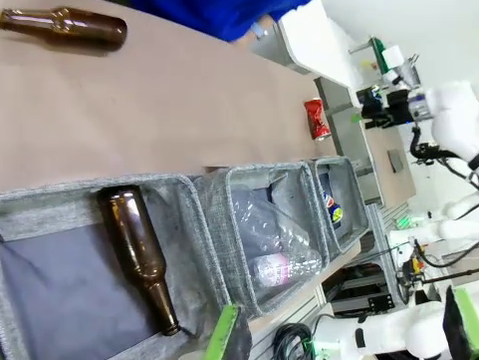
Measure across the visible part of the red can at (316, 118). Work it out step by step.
Actual span ≈ 12.2 cm
Edge pixels: (311, 100), (322, 139)
Span in pixels = √((322 - 311)² + (139 - 100)²) = 41 px
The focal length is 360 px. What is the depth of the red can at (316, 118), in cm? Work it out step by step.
Depth = focal length × actual span / span in pixels = 360 × 12.2 / 41 = 107.1 cm
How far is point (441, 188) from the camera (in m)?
3.146
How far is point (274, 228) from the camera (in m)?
0.736
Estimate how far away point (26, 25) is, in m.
0.317
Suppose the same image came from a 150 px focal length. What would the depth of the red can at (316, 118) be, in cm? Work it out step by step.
Depth = focal length × actual span / span in pixels = 150 × 12.2 / 41 = 44.6 cm
